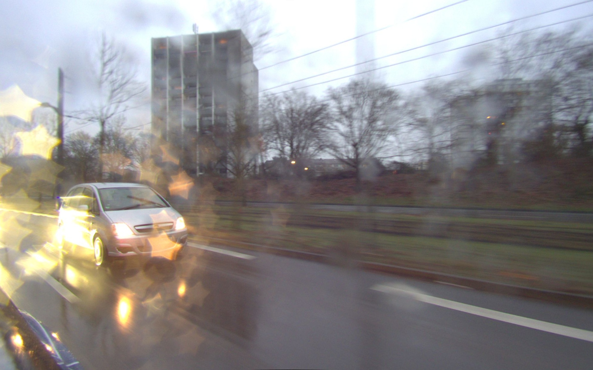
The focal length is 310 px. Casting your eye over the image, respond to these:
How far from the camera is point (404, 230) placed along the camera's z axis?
9.38m

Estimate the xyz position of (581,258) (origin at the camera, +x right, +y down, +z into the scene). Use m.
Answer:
(5.26, 1.31, 5.59)

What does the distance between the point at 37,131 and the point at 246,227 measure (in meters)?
19.0

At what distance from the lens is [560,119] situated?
28.7m

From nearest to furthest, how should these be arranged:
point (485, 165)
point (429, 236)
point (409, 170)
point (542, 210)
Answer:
point (429, 236)
point (542, 210)
point (485, 165)
point (409, 170)

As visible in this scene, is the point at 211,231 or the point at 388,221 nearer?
the point at 211,231

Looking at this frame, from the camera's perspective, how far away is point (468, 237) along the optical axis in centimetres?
776

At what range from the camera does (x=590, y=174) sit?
21.8 m

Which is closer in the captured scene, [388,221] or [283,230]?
[283,230]

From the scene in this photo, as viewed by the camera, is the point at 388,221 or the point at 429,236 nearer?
the point at 429,236

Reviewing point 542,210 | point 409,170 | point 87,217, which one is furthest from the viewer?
point 409,170

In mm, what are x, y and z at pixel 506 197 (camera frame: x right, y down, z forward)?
(15339, 921, 22027)

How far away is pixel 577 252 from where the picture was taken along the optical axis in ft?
19.8

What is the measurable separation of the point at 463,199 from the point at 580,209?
6.58 meters

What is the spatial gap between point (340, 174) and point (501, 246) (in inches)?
1092

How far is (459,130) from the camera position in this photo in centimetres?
3191

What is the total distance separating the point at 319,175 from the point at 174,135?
18985mm

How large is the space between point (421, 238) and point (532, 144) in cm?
2645

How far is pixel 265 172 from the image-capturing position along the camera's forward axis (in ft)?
121

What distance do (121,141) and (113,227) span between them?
110 feet

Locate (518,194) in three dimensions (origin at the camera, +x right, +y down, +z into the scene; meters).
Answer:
(16.26, 0.70, 22.09)

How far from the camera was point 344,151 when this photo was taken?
30.2m

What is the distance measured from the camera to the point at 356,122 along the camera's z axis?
83.1 ft
